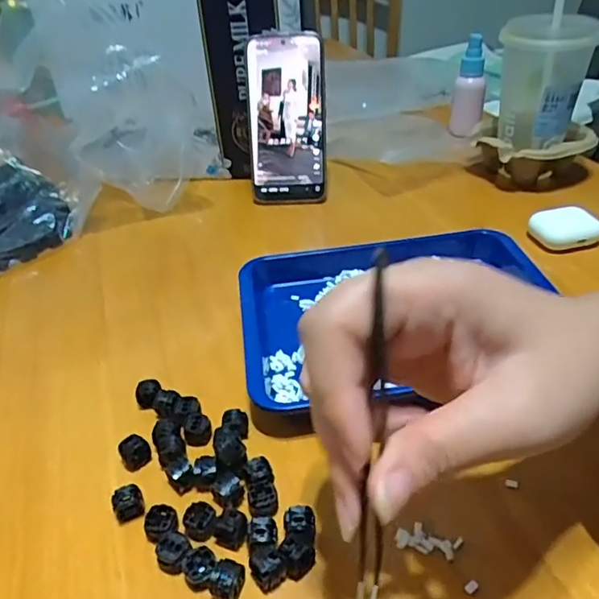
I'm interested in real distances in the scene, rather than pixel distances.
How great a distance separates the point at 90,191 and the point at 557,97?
0.45 metres

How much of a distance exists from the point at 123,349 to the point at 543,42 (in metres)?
0.44

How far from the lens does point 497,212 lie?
21.25 inches

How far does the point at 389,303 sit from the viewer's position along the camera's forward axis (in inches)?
6.84

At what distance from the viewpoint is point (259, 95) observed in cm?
52.8

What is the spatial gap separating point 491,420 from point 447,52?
1136mm

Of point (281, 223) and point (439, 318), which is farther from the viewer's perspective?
point (281, 223)

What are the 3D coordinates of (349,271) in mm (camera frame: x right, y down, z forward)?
(40, -22, 440)

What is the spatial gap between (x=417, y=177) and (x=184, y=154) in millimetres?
252

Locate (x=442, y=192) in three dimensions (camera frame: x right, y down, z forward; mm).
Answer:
(144, -108, 554)

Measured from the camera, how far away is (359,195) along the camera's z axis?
1.899 ft

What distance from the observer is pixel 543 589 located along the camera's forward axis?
0.813ft

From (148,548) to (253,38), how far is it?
1.447ft

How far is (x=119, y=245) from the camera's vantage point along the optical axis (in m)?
0.51

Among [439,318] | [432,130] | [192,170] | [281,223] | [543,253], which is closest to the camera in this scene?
[439,318]

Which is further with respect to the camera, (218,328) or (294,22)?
(294,22)

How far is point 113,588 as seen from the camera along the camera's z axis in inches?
10.18

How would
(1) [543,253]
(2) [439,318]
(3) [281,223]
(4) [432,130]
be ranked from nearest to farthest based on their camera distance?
(2) [439,318], (1) [543,253], (3) [281,223], (4) [432,130]

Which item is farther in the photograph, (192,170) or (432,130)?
(432,130)

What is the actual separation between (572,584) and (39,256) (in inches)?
18.83

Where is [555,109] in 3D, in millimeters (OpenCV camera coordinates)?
(244, -181, 525)

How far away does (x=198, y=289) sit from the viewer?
0.45m

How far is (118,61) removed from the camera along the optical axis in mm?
534
